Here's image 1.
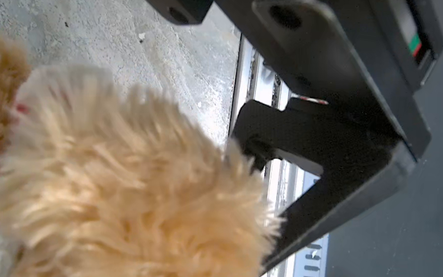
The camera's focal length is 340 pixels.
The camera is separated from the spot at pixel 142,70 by 33 cm.
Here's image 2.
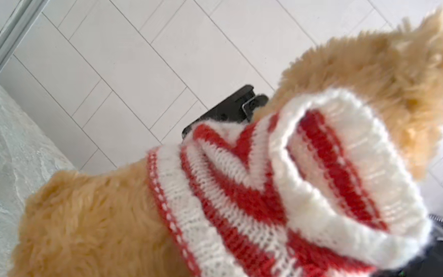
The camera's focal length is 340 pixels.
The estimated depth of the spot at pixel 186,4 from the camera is 78 cm.
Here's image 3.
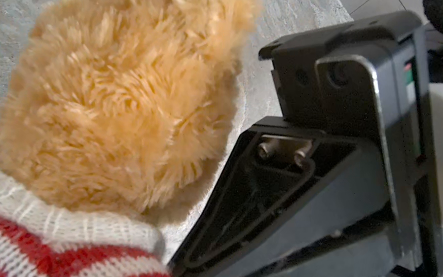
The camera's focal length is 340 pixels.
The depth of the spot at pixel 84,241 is 9 cm.
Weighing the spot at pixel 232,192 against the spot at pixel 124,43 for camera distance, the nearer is the spot at pixel 124,43.
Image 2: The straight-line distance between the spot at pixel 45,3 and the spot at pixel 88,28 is 12 cm.
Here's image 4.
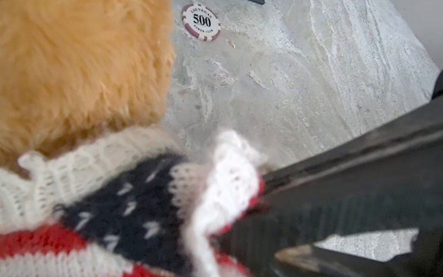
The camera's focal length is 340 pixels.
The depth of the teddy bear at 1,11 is 9 cm.
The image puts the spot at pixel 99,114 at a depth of 10 cm.
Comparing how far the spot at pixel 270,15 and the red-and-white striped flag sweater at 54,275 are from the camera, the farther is the spot at pixel 270,15.
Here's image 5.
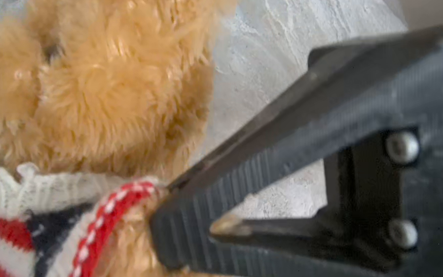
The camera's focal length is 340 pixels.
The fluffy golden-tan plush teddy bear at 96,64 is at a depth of 12 cm.
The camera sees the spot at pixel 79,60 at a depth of 12 cm.
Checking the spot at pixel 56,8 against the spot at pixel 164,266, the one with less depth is the spot at pixel 164,266.
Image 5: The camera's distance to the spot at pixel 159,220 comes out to 8 cm.
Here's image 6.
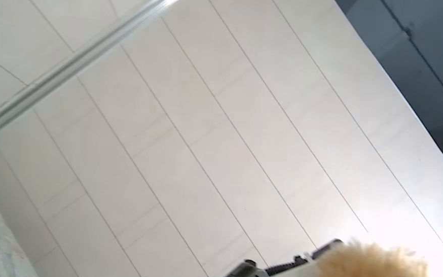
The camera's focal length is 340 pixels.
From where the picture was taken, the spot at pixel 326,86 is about 90 cm away.
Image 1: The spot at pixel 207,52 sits 36 cm from the camera.
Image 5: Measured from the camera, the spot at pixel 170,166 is 13 cm away.
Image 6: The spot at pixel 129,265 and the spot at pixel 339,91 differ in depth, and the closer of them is the spot at pixel 129,265.
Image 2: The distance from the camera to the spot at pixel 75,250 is 12 cm.
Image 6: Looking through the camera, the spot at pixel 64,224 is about 78 cm away.
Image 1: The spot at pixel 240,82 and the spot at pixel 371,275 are 26 cm apart.
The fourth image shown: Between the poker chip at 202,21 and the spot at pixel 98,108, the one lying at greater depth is the poker chip at 202,21.
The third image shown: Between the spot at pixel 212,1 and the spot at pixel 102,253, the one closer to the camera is the spot at pixel 102,253.
